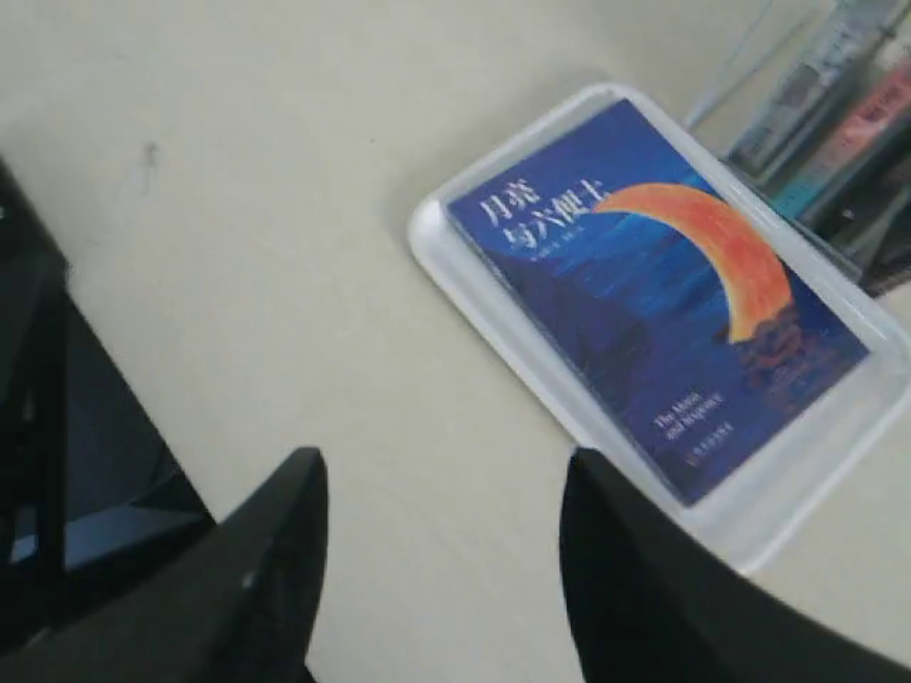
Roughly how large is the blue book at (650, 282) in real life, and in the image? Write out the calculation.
Physical size ≈ 21.3 cm
Opposite edges: (538, 153), (778, 430)
Apparent size = sqrt((778 - 538)^2 + (430 - 153)^2) = 367 px
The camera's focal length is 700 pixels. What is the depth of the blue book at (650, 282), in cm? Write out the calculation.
Distance = focal length * physical size / apparent size = 700 * 21.3 / 367 = 40.6 cm
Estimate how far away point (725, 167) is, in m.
0.46
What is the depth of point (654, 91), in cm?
48.3
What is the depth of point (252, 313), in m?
0.40
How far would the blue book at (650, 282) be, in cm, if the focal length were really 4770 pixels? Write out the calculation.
Distance = focal length * physical size / apparent size = 4770 * 21.3 / 367 = 276.8 cm
